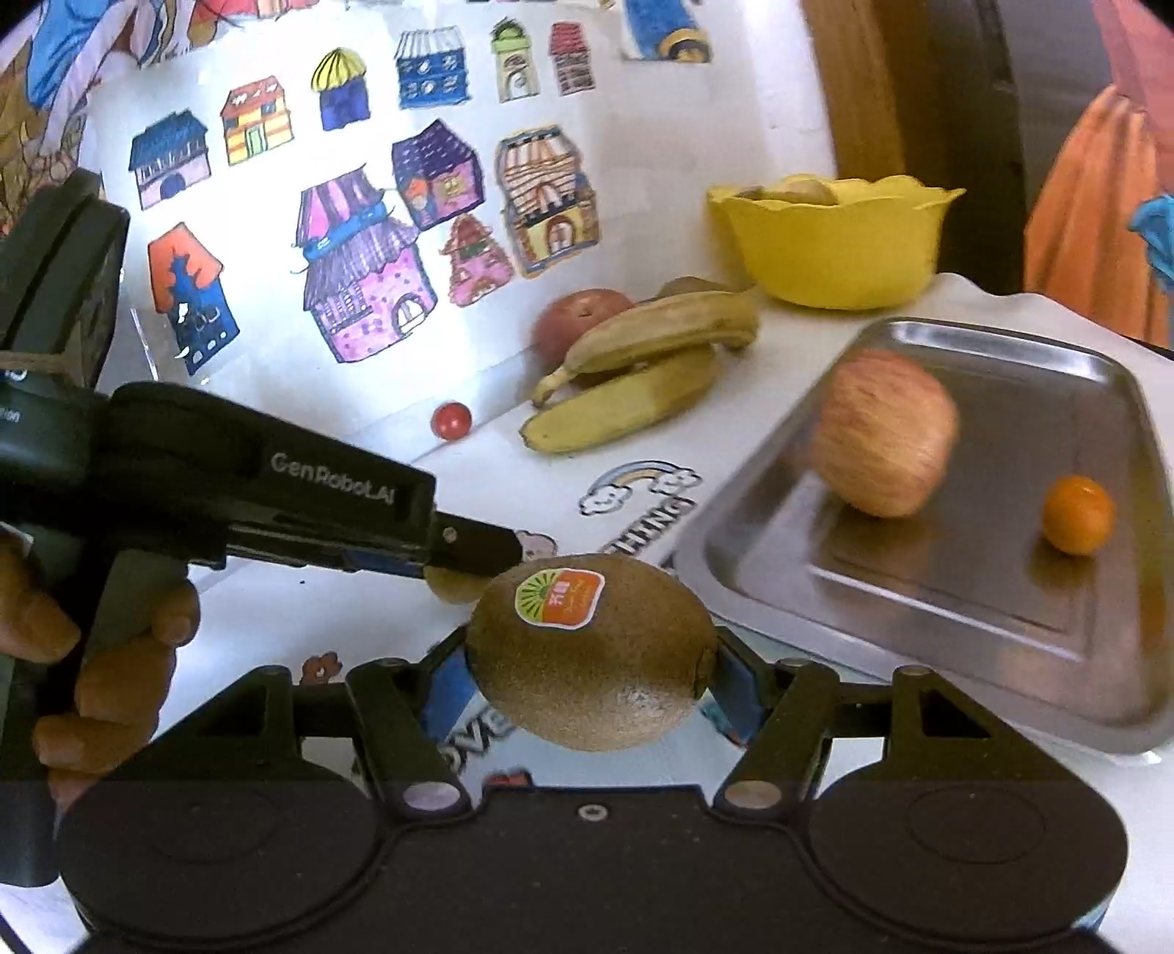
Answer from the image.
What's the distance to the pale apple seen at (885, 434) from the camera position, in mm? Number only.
178
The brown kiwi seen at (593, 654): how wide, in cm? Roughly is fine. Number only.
5
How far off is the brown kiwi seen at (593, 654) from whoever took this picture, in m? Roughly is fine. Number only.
0.11
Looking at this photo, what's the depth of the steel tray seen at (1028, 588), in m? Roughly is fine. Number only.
0.16
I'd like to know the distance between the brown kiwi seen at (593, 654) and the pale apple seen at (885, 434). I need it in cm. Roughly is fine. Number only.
14
